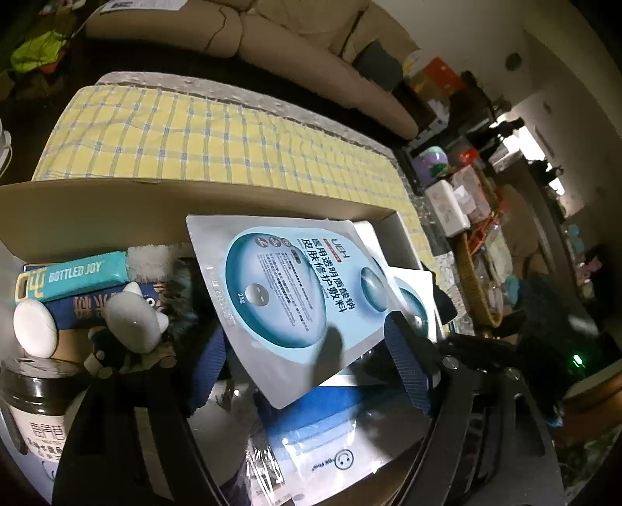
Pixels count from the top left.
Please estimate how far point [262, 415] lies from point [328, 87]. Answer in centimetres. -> The distance from point [262, 415] to point [328, 87] is 108.8 cm.
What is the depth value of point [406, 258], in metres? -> The camera sees point [406, 258] at a depth of 0.249 m.
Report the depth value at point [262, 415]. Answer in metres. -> The camera sees point [262, 415] at a depth of 0.124 m.
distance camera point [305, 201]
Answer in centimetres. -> Point [305, 201] sits 18.2 cm from the camera.
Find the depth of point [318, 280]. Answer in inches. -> The camera is separated from point [318, 280] by 6.0 in.
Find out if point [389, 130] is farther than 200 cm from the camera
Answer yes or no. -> no
